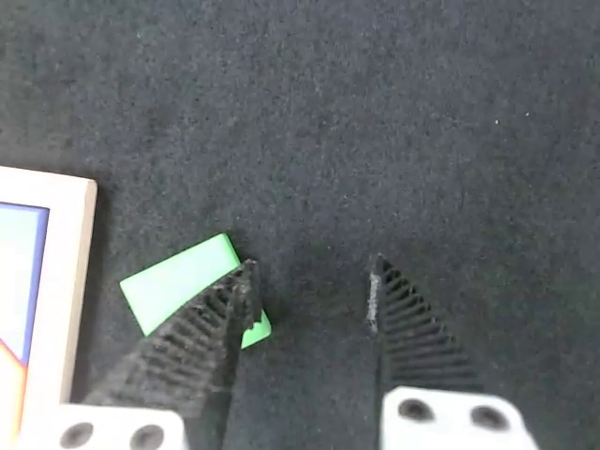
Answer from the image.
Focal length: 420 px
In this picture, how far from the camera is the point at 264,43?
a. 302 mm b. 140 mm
b.
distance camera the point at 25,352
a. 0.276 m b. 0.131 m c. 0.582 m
b.
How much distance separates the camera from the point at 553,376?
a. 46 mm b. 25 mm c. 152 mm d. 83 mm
c.
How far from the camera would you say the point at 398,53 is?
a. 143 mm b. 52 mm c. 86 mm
a.
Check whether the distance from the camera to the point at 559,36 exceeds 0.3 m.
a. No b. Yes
a.
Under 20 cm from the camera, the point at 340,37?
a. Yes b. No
a.
